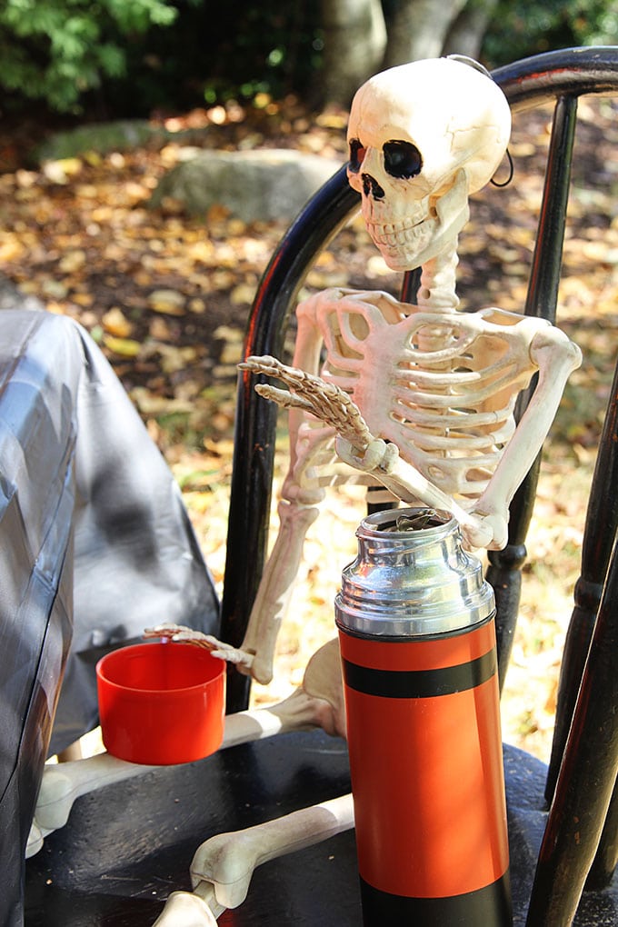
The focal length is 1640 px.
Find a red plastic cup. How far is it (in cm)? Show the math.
Location: (161, 702)
Edges: (98, 696), (224, 709)
Apparent span = √((224 − 98)² + (709 − 696)²) = 127 px
True span ≈ 9.0 cm
Depth = focal length × true span ÷ apparent span = 1640 × 9.0 ÷ 127 = 116.2 cm
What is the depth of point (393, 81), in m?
1.068
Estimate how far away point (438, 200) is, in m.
1.104
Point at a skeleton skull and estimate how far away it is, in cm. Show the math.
Location: (423, 154)
Edges: (390, 267), (452, 59)
Apparent span = √((452 − 390)² + (267 − 59)²) = 217 px
True span ≈ 14.3 cm
Depth = focal length × true span ÷ apparent span = 1640 × 14.3 ÷ 217 = 108.1 cm
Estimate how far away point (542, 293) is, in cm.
118.1
